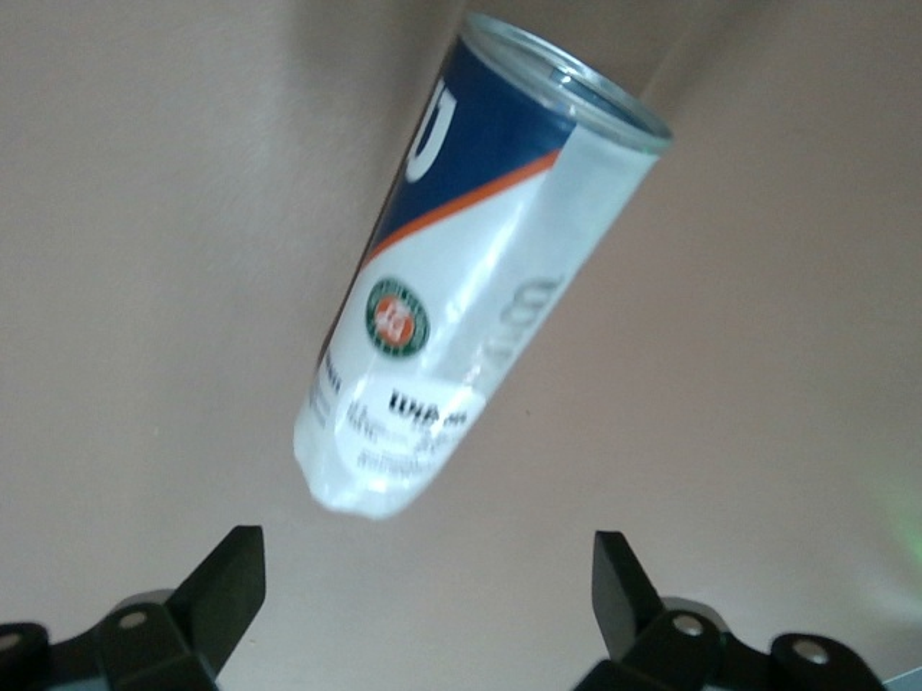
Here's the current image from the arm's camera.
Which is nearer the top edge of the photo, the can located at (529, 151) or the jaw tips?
the can located at (529, 151)
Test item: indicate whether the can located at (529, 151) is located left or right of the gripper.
right
